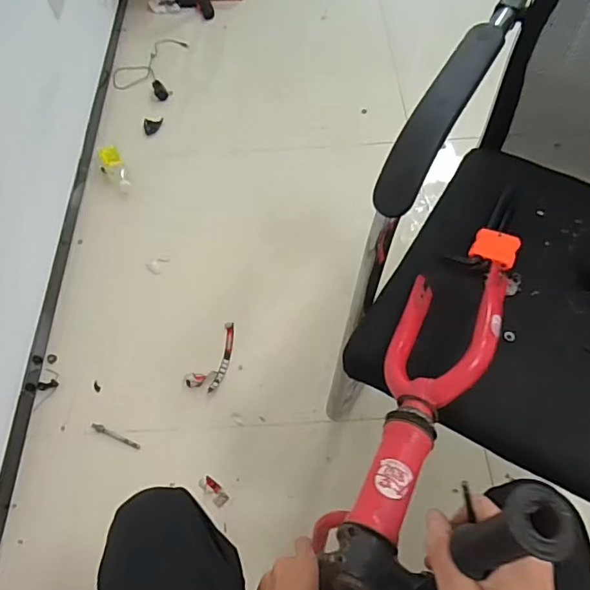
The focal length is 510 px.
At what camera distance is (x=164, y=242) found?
4.089ft

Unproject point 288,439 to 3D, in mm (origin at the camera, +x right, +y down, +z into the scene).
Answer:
(-13, 286, 1009)

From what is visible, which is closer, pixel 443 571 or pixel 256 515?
pixel 443 571

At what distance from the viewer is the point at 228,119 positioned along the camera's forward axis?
1494 mm

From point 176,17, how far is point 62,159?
848 mm

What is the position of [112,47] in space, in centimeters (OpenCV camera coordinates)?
(-59.5, -80.8, 165.9)

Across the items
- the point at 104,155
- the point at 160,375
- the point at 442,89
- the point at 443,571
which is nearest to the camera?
the point at 443,571

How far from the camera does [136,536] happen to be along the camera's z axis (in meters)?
0.50

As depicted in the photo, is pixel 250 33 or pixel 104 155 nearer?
pixel 104 155

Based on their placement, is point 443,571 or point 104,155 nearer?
point 443,571

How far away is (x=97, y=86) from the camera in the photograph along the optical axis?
1.50 meters

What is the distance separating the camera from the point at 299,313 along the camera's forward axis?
1160 millimetres

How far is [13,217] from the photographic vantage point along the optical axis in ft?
3.31

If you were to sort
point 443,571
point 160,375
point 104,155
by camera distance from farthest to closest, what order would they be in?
point 104,155 > point 160,375 > point 443,571

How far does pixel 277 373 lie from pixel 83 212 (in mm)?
706

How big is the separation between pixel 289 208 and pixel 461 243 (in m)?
0.69

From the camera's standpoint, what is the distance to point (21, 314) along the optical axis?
3.367ft

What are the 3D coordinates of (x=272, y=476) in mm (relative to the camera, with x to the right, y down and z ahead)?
(-43, 348, 976)

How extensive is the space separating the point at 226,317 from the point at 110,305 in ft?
0.89

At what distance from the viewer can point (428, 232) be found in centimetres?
70.9

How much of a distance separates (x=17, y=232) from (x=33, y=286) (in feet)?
0.41

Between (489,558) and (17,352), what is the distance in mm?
964

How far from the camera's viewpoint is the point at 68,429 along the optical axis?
102.1 cm
